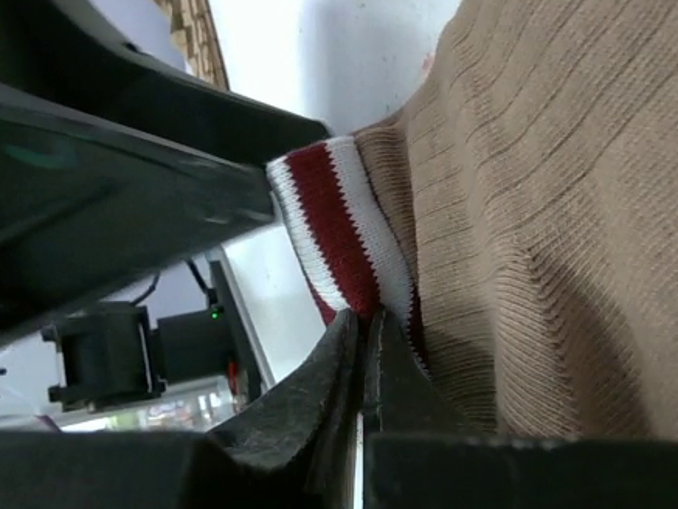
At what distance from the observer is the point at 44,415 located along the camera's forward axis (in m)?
0.490

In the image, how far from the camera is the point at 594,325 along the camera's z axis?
0.084m

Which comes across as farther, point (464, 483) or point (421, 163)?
point (421, 163)

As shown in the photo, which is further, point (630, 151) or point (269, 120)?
point (269, 120)

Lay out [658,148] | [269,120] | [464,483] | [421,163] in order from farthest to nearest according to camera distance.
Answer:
[269,120]
[421,163]
[658,148]
[464,483]

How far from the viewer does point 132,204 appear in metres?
0.149

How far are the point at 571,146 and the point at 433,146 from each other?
1.76 inches

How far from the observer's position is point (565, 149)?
0.089m

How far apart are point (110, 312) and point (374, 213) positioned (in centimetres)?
42.5

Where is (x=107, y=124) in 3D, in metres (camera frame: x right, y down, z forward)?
(-0.053, -0.030, 0.145)

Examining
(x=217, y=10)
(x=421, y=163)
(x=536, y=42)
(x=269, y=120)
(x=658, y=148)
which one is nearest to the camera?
(x=658, y=148)

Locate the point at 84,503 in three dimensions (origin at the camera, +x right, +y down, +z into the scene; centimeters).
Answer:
(-1.3, 1.3, 3.3)

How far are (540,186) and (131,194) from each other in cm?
9.7

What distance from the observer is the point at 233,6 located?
0.355m

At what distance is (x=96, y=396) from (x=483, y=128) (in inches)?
18.07

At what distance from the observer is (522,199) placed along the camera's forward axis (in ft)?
0.320

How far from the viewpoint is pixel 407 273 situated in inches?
5.54

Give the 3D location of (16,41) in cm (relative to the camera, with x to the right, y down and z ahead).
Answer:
(-10.3, -6.8, 20.2)

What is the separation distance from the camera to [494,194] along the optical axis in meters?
0.105

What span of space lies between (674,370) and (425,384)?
0.037 meters

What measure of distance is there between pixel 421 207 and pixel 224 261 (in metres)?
0.474

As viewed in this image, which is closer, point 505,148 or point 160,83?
point 505,148

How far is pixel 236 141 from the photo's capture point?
0.655ft
